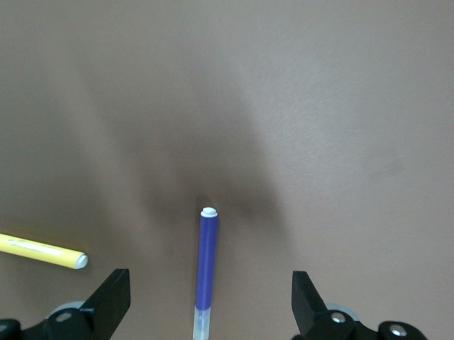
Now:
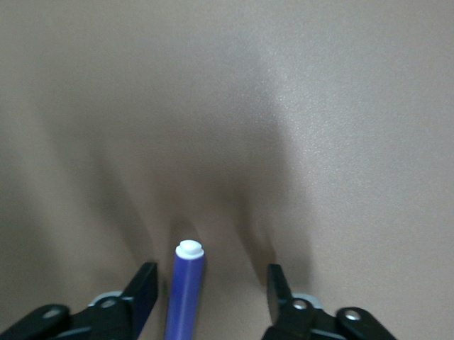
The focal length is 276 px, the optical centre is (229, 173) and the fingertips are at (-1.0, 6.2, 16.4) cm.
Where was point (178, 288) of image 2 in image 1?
[203, 238]
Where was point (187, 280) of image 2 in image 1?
[209, 230]
